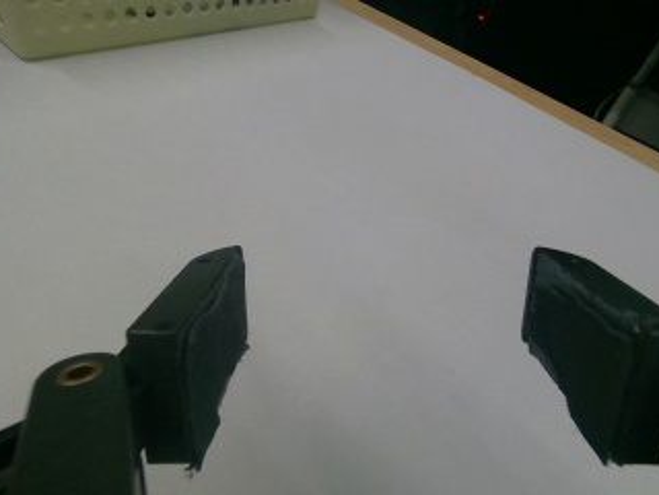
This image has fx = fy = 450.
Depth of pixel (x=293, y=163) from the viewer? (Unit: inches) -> Close to 10.4 inches.
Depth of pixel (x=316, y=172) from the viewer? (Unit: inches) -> Close to 10.3 inches.
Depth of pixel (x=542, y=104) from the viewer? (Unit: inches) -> Close to 17.6 inches.
